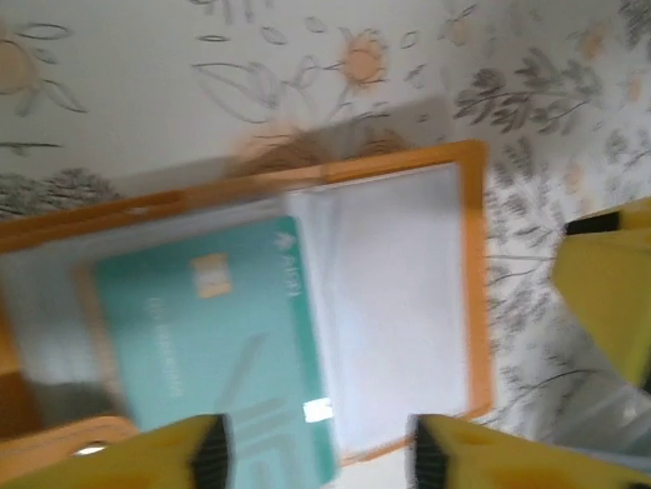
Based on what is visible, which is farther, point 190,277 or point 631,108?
point 631,108

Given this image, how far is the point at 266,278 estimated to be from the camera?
0.446 ft

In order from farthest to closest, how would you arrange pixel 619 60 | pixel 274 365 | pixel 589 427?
pixel 589 427, pixel 619 60, pixel 274 365

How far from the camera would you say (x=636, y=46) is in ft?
0.851

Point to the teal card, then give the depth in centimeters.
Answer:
[220, 333], 13.0 centimeters

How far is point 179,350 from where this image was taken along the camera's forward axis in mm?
125

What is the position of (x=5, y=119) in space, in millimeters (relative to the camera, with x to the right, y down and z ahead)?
(-74, -29, 109)

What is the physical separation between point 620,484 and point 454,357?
11.4cm

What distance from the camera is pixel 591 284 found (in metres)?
0.129

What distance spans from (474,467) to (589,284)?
3.16 inches

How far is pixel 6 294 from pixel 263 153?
77 mm

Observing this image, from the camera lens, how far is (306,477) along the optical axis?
0.498 feet

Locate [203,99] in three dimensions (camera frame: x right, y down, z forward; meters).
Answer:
(-0.034, -0.040, 0.135)

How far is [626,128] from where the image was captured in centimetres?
26.3

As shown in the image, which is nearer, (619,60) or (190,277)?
(190,277)

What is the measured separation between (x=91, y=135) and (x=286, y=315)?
0.070 meters

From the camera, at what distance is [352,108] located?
0.163 metres

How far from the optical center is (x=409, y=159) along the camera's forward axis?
16.8 cm
